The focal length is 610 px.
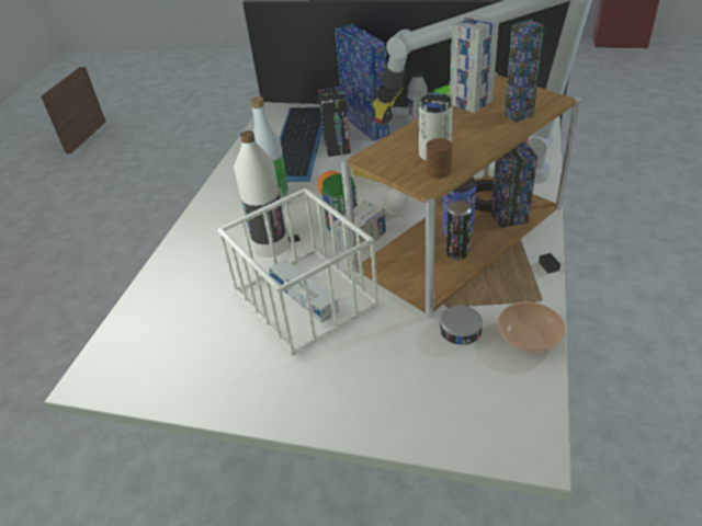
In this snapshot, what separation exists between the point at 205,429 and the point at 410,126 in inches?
29.09

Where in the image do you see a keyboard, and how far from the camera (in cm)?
(301, 141), 185.9 cm

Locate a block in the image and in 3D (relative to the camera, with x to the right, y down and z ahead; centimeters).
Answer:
(548,263), at (43.8, 0.1, 135.4)

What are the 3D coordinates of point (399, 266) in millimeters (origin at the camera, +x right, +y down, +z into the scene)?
(111, 9, 1397)

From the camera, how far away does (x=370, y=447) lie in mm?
1062

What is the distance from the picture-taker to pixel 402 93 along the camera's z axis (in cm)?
198.1

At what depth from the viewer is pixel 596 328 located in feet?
7.355

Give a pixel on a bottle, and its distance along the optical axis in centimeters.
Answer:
(415, 94), 184.7 centimeters

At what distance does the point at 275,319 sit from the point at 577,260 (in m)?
1.704

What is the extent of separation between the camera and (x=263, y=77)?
81.08 inches

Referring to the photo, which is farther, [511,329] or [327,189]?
[327,189]

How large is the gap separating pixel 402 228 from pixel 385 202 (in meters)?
0.079

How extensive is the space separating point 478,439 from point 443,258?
0.474m

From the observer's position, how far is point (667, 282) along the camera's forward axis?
7.848 ft

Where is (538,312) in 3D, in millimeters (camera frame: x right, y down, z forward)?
(381, 102, 1248)

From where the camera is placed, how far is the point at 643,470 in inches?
71.24

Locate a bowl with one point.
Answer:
(531,327)

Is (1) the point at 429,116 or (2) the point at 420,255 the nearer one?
(1) the point at 429,116

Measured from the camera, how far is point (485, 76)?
130.2cm

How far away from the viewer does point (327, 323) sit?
4.249ft
